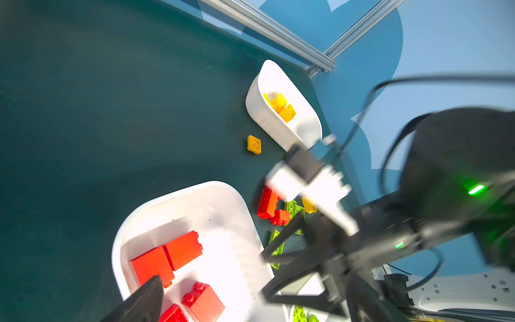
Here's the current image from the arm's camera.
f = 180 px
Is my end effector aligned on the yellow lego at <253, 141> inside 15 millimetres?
No
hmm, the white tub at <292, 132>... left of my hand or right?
Right
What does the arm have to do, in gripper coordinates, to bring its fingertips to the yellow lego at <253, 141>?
1 millimetre to the right, 30 millimetres down, 320 millimetres forward
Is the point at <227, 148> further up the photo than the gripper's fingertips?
Yes
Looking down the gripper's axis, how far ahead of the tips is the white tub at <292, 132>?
349 millimetres
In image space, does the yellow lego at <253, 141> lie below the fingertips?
No
